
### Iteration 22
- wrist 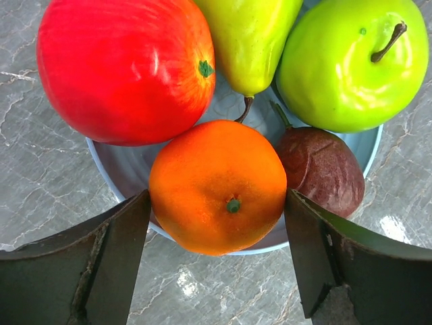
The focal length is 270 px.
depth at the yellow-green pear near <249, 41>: 13.5 cm
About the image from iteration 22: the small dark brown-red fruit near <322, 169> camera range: 14.8 cm
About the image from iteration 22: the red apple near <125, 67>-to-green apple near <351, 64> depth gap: 2.9 cm

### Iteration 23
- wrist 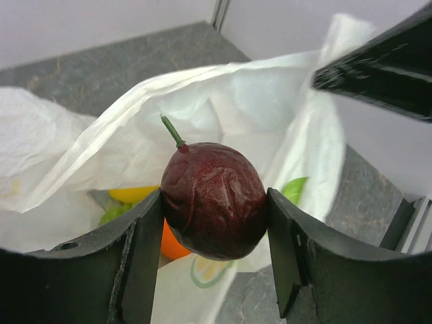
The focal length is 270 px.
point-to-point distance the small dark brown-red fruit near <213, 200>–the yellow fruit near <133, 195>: 24.8 cm
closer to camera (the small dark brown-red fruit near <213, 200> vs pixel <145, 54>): The small dark brown-red fruit near <213, 200>

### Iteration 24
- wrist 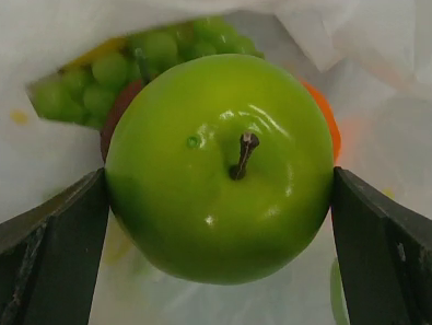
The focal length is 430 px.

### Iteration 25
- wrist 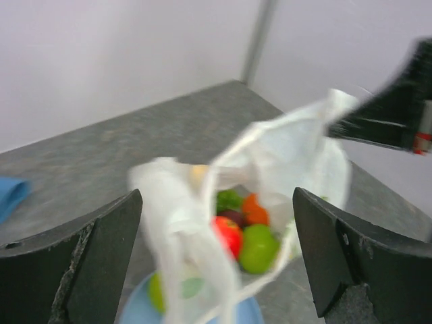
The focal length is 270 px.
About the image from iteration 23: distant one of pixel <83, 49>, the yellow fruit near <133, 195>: Pixel <83, 49>
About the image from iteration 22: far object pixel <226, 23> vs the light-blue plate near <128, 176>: The light-blue plate near <128, 176>
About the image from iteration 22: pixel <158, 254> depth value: 19.0 cm
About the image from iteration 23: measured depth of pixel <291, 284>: 9.6 cm
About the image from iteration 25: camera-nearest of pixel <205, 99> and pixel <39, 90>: Pixel <39, 90>
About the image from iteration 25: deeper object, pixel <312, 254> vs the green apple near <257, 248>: The green apple near <257, 248>
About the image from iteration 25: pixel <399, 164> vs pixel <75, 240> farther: Pixel <399, 164>
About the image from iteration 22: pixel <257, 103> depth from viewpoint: 19.0 cm
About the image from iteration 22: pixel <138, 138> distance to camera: 12.0 cm
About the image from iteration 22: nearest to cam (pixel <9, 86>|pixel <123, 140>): Pixel <123, 140>
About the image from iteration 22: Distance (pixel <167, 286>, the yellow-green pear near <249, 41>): 17.1 cm
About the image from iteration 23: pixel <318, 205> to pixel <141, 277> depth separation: 8.1 cm
